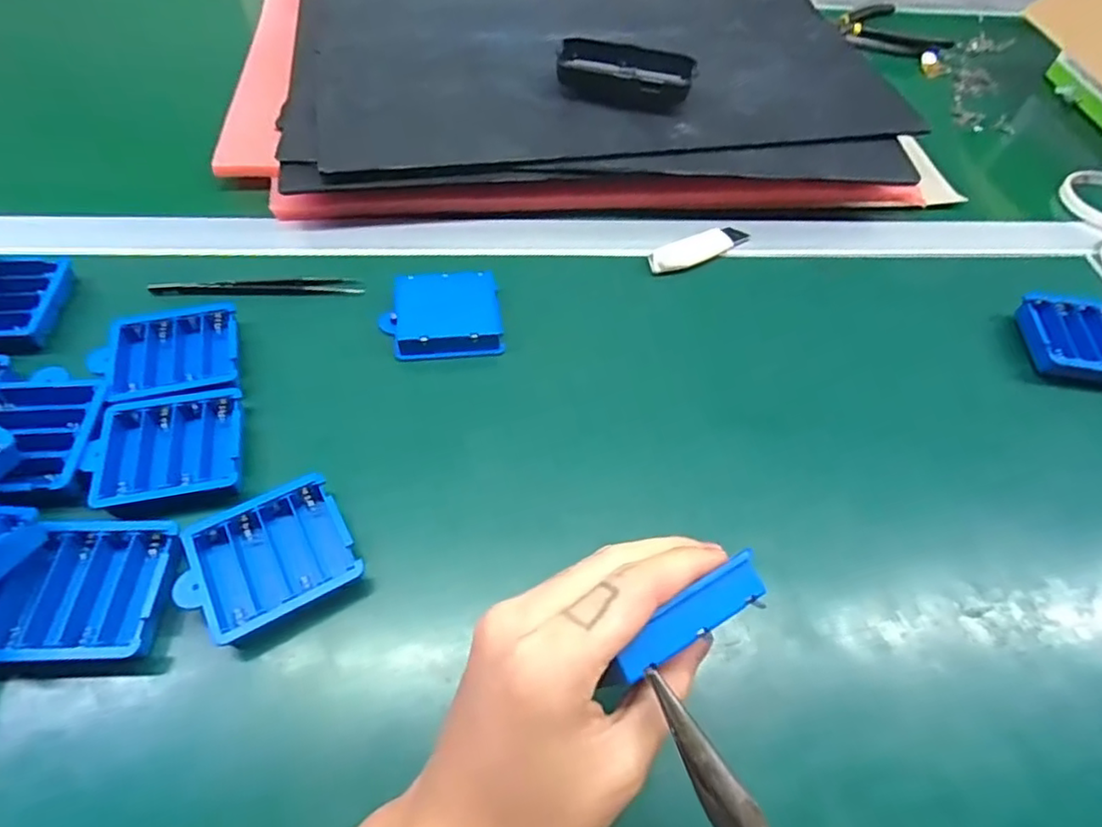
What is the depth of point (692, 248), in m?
0.460
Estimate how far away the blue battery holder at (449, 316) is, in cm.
40.3
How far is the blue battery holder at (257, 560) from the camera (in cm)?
29.9
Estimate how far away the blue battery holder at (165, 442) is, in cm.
32.8
